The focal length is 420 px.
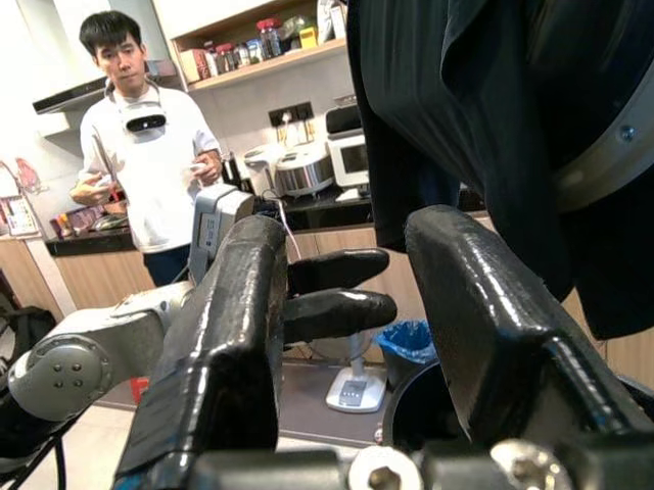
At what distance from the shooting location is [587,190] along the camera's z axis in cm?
29.3

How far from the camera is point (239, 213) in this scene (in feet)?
0.79

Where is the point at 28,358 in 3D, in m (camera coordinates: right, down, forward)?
(-0.195, 0.078, 0.273)

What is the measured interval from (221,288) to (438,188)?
554mm

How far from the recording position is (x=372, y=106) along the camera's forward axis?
52.2cm

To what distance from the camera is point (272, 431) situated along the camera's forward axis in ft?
0.23

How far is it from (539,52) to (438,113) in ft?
0.41

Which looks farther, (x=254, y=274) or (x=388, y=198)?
(x=388, y=198)

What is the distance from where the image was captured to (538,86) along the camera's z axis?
26.4 centimetres

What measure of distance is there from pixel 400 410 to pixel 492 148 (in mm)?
291

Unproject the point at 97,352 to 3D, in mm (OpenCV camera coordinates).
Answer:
(-146, 73, 267)

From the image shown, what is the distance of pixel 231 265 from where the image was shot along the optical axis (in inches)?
2.79

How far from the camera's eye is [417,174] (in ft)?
1.90

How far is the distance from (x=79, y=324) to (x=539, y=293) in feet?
0.95

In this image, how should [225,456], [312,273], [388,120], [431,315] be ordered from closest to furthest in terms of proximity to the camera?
[225,456], [431,315], [312,273], [388,120]

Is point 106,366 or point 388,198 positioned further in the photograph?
point 388,198

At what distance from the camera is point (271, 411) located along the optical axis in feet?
0.22
